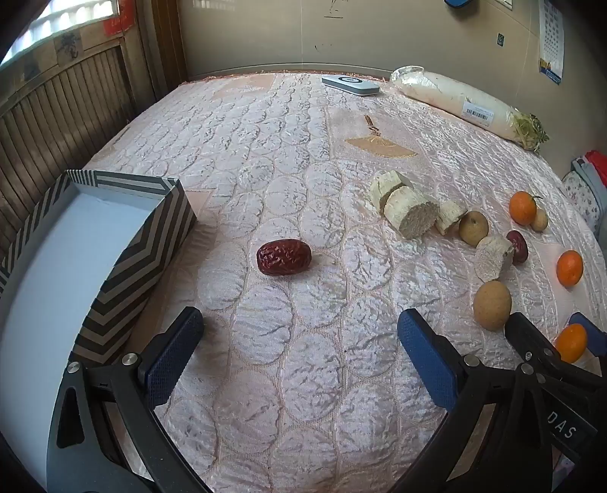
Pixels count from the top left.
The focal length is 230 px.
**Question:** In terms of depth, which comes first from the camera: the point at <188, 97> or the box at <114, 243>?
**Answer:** The box at <114, 243>

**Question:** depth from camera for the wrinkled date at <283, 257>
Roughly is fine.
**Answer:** 12 centimetres

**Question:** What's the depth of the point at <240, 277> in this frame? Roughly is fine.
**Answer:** 13 centimetres

